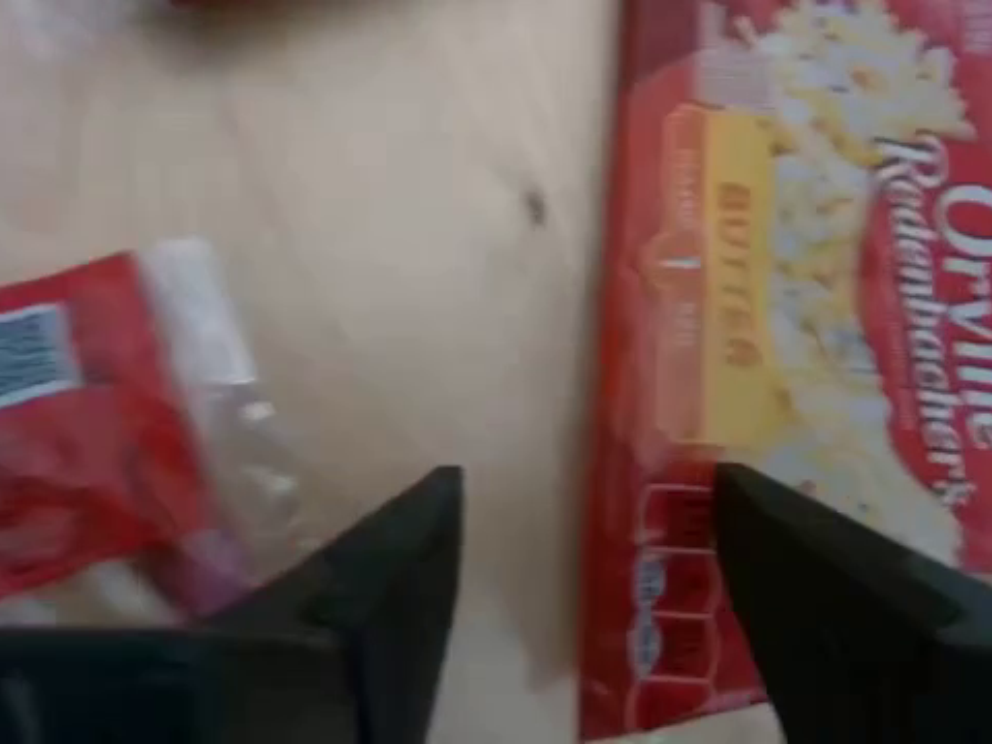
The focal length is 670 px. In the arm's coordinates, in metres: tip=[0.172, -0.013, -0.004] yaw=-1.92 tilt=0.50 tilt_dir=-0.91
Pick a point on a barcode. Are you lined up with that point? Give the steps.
Barcode: pixel (13, 358)
Where the gripper would land: (585, 491)
Gap right in the picture ≈ -0.081 m
Gap up in the picture ≈ 0.020 m
Picture right, in the arm's axes = (cos(yaw), sin(yaw)) = (cos(-1.92), sin(-1.92)) = (-0.342, -0.940)
Picture up, in the arm's axes = (-sin(yaw), cos(yaw)) = (0.940, -0.342)
Move = gap right * picture right + gap up * picture up = -0.081 * (-0.342, -0.940) + 0.020 * (0.940, -0.342) = (0.047, 0.069) m
Goal = tip + move = (0.172, -0.013) + (0.047, 0.069) = (0.219, 0.056) m
Distance to move = sqrt(0.047^2 + 0.069^2) = 0.083 m
Lined up (within 0.02 m)? 0.083 >= 0.02, so no
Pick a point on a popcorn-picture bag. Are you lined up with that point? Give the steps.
Popcorn-picture bag: pixel (850, 311)
Where the gripper would land: (585, 491)
Gap right in the picture ≈ 0.046 m
Gap up in the picture ≈ 0.031 m
Picture right, in the arm's axes = (cos(yaw), sin(yaw)) = (cos(-1.92), sin(-1.92)) = (-0.342, -0.940)
Picture up, in the arm's axes = (-sin(yaw), cos(yaw)) = (0.940, -0.342)
Move = gap right * picture right + gap up * picture up = 0.046 * (-0.342, -0.940) + 0.031 * (0.940, -0.342) = (0.013, -0.054) m
Goal = tip + move = (0.172, -0.013) + (0.013, -0.054) = (0.185, -0.067) m
Distance to move = sqrt(0.013^2 + (-0.054)^2) = 0.056 m
Lined up (within 0.02 m)? 0.056 >= 0.02, so no
